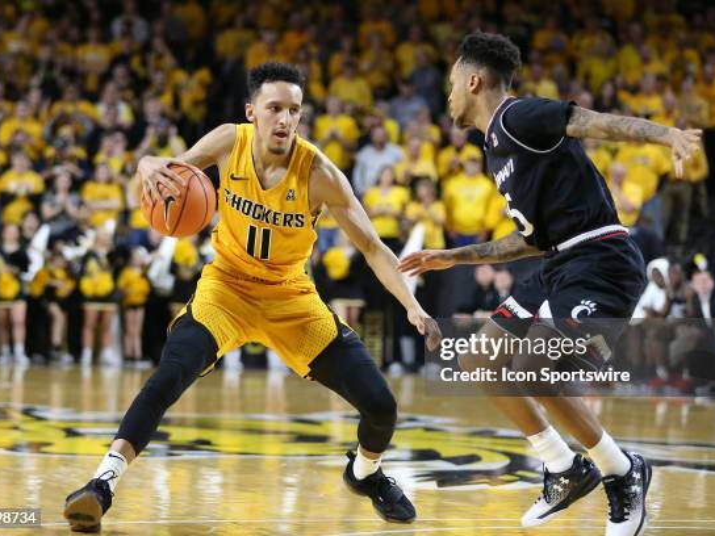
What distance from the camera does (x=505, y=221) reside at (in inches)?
606

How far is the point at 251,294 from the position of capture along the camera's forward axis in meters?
6.48

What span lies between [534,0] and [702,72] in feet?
12.9

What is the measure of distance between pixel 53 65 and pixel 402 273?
1505 centimetres

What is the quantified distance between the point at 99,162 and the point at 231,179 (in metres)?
11.7

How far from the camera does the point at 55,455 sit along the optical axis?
8.22 m

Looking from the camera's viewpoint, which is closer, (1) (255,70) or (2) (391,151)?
(1) (255,70)

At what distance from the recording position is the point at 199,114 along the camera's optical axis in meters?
19.6

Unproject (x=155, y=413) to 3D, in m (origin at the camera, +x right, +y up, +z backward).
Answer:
(-0.89, -0.64, -5.90)

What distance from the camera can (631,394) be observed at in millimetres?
13855

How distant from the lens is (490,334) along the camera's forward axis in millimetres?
6088

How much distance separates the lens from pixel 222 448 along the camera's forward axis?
29.0 ft

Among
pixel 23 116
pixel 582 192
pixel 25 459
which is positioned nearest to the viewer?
pixel 582 192

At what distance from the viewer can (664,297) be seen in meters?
14.0

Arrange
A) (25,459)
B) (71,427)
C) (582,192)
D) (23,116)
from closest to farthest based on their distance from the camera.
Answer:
1. (582,192)
2. (25,459)
3. (71,427)
4. (23,116)

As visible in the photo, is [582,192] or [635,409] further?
[635,409]

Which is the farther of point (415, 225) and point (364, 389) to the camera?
point (415, 225)

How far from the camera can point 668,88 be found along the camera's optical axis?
1653cm

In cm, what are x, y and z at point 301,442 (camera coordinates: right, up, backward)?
(-39, -121, -929)

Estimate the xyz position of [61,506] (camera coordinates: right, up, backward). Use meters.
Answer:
(-1.40, -1.13, -6.32)

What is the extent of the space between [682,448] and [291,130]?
14.5ft

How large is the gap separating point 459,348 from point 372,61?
1269cm

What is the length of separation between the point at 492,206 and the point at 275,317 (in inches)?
371
